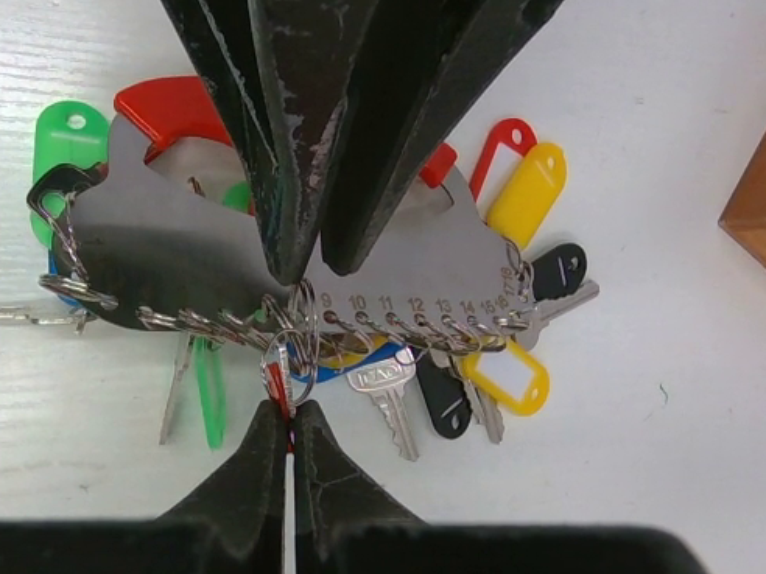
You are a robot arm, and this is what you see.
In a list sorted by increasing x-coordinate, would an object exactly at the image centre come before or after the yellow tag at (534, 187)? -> before
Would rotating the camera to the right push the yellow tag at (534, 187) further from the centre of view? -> no
